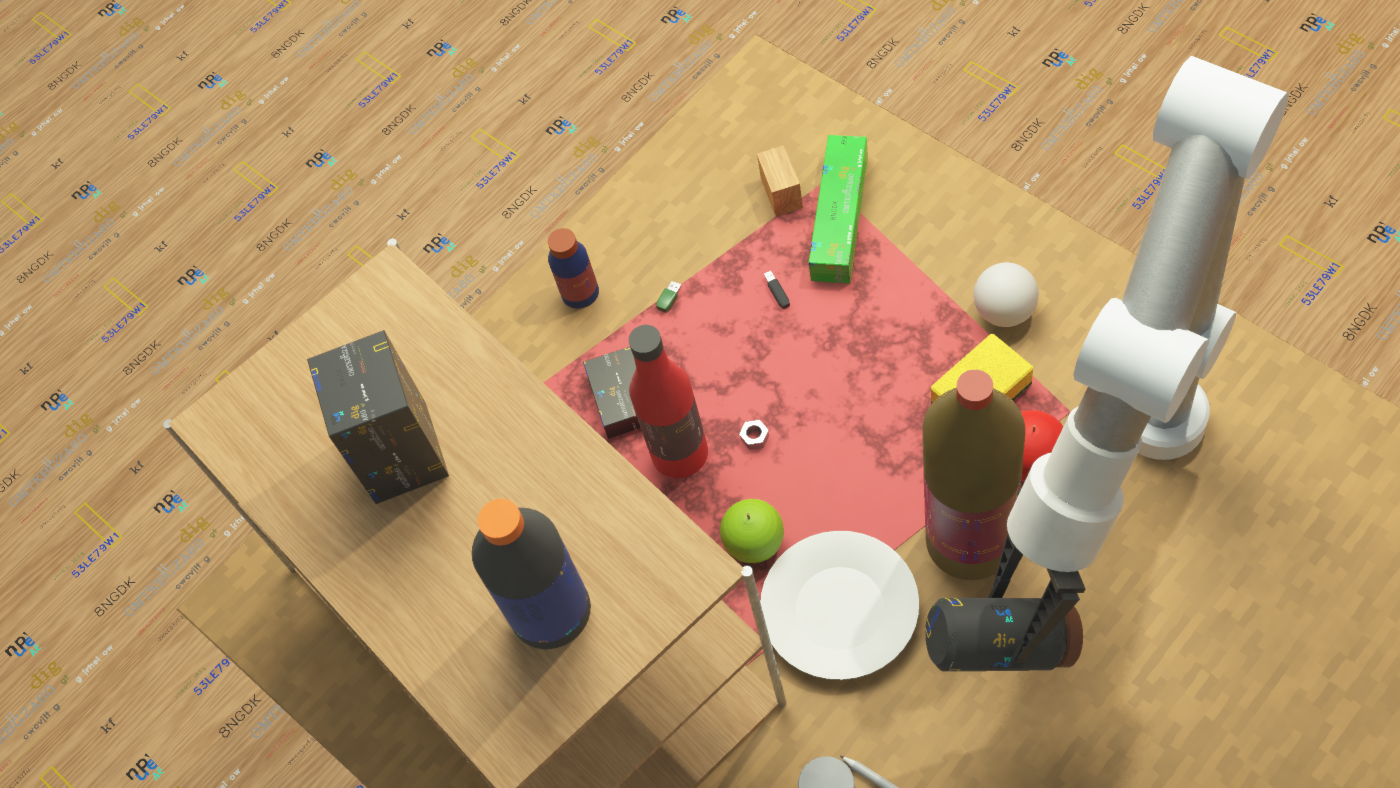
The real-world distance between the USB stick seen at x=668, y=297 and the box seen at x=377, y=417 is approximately 0.59 metres.
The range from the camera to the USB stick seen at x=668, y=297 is 1.82 metres.
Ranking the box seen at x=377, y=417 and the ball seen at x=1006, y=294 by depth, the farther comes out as the ball.
